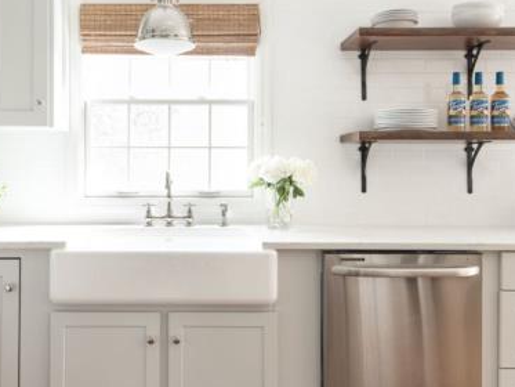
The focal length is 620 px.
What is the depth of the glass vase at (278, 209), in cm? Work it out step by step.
Edge pixels: (277, 196), (277, 229)
True size ≈ 15.5 cm
Size in pixels = 229 − 196 = 33 px
Distance from the camera = focal length × true size ÷ size in pixels = 620 × 15.5 ÷ 33 = 291.2 cm
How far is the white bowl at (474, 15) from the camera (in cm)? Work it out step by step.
Edge pixels: (450, 14), (503, 13)
True size ≈ 24.6 cm
Size in pixels = √((503 − 450)² + (14 − 13)²) = 53 px
Distance from the camera = focal length × true size ÷ size in pixels = 620 × 24.6 ÷ 53 = 287.8 cm
